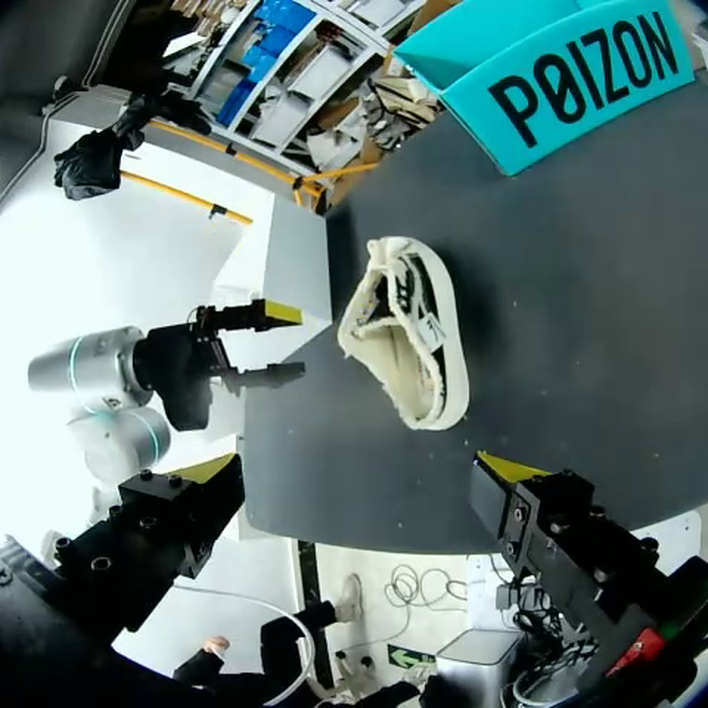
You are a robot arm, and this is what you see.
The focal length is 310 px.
The shoe located at (424,325) has a width of 5in.
